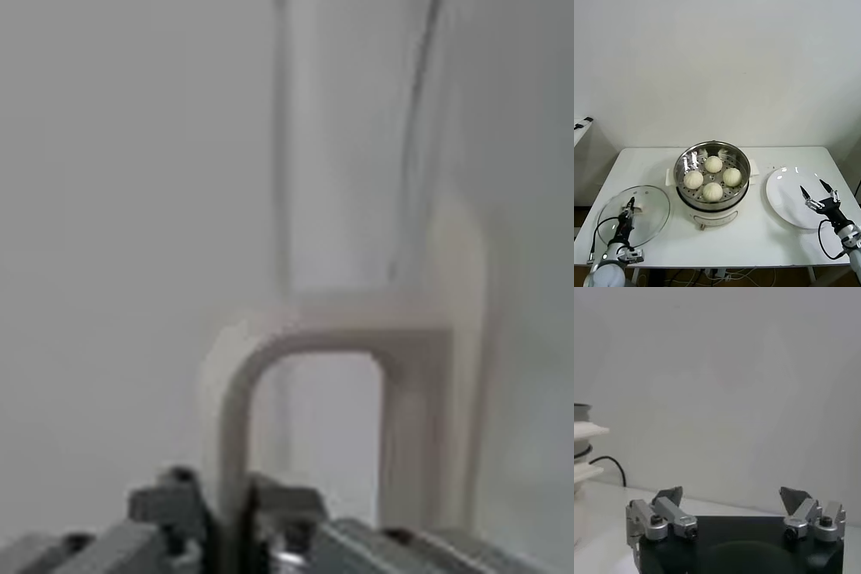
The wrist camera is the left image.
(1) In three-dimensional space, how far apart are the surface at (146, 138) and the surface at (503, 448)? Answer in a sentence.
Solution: A string stretched from the surface at (146, 138) to the surface at (503, 448) would measure 0.313 meters.
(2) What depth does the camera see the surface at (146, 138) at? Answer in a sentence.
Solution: The distance between the lens and the surface at (146, 138) is 0.582 meters.
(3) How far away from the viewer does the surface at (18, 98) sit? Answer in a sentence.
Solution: The camera is separated from the surface at (18, 98) by 0.565 meters.
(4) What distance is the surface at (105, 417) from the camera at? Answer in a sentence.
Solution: The depth of the surface at (105, 417) is 0.608 meters.
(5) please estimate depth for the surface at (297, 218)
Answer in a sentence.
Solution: The distance between the lens and the surface at (297, 218) is 0.576 meters.
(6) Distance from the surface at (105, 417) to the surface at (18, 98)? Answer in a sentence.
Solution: The estimated distance from the surface at (105, 417) to the surface at (18, 98) is 0.177 meters.
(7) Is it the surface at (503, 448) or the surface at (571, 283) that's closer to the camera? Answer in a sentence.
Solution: Looking at the surface at (503, 448) and the surface at (571, 283), what sits nearer the lens is the surface at (571, 283).
